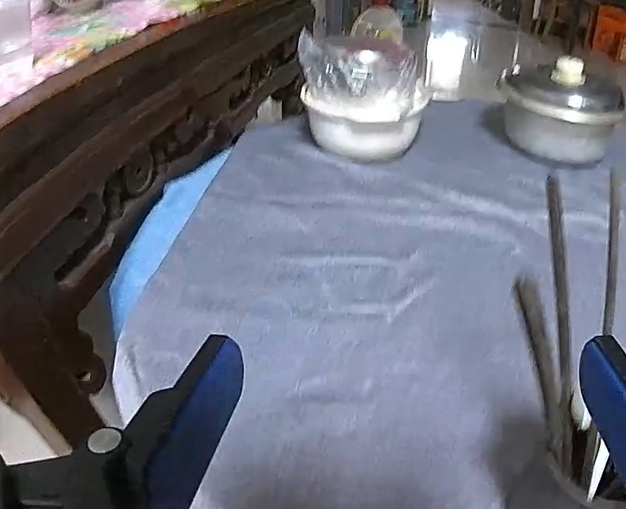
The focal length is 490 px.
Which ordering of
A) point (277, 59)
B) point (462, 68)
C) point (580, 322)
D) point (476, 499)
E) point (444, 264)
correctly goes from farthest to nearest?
point (462, 68) → point (277, 59) → point (444, 264) → point (580, 322) → point (476, 499)

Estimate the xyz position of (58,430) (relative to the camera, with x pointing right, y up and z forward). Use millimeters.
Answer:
(-273, -185, 435)

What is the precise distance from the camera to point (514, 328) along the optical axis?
1.334 ft

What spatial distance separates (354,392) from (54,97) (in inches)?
13.98

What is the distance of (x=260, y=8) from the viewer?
2.437 feet

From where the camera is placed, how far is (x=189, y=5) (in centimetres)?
66.0

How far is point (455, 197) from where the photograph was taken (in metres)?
0.578

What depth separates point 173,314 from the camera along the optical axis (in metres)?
0.439

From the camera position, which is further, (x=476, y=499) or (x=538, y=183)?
(x=538, y=183)

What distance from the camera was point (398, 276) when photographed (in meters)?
0.472

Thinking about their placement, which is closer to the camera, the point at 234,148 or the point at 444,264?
the point at 444,264

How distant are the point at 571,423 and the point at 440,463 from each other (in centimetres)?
11.5

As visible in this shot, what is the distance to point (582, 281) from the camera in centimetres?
44.4

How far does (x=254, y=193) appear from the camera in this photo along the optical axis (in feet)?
1.967

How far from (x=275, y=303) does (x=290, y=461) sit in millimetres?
163

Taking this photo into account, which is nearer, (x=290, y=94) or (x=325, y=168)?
(x=325, y=168)

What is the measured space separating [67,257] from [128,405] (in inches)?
6.51

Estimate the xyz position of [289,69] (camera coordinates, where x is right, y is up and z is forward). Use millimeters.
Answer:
(-60, 386, 977)

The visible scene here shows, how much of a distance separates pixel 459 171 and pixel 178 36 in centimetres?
40.8

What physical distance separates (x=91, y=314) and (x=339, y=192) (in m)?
0.333

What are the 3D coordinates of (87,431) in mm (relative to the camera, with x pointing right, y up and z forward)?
(-261, -200, 480)

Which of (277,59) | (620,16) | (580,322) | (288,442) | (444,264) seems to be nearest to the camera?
(288,442)

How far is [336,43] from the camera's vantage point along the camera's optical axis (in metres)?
0.605
